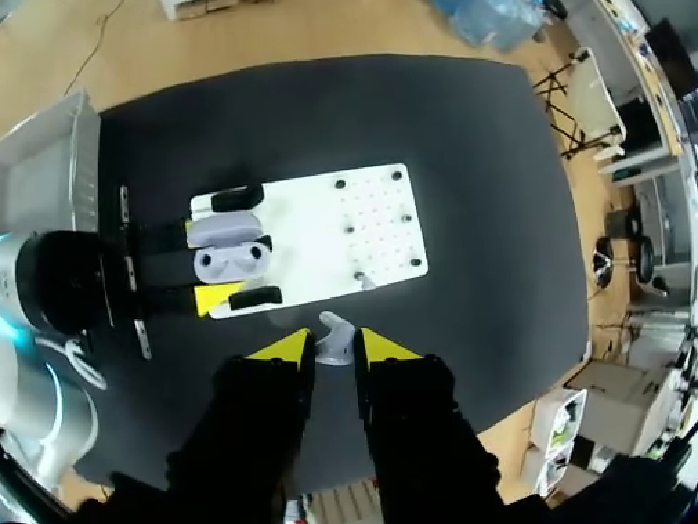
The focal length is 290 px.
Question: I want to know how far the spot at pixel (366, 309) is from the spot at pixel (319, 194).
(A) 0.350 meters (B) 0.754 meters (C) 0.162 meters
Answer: C

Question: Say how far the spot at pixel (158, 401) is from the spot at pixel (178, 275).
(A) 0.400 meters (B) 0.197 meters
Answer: B

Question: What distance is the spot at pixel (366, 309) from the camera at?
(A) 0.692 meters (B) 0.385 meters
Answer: B

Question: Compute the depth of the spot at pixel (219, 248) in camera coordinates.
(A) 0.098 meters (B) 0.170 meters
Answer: B

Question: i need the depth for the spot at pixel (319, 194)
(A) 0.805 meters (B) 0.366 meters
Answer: B

